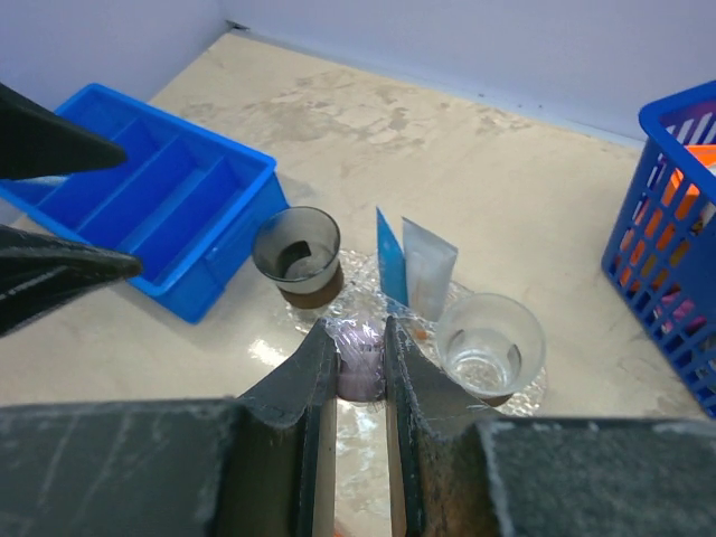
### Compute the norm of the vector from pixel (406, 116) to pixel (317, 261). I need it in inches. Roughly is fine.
Roughly 11 inches.

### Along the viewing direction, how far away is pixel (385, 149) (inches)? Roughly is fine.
Depth: 24 inches.

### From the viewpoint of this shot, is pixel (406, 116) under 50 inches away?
yep

